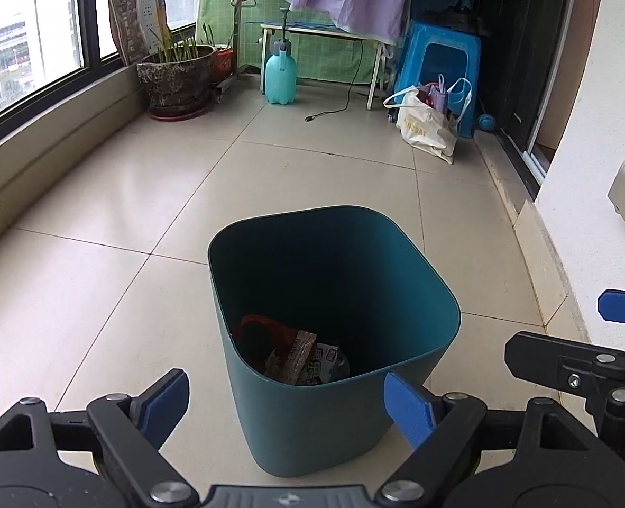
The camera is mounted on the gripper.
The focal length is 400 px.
Depth of the spot at pixel 219,185 from the viewer? Use centimeters. Number only. Answer: 103.8
Depth of the blue stool at 442,61 from the viewer? Use centimeters. Number only. Answer: 135.7
Depth of the plant pot at 175,76 from the viewer? Use centimeters. Number only. Answer: 126.5
Depth of the spray bottle at 281,76 from the viewer? Use centimeters. Number only. Answer: 148.6
Depth of the spot at pixel 13,5 from the viewer? Use centimeters. Number only. Answer: 68.9
Depth of the spot at pixel 15,214 from the viewer? Use centimeters. Number only. Answer: 84.5
